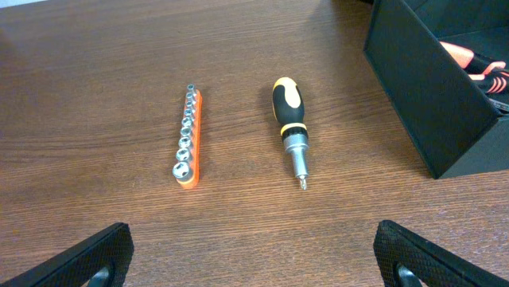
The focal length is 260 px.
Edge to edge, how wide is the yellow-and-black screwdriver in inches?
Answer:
0.9 in or so.
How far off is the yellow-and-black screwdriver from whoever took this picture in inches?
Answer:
Looks like 9.8 in.
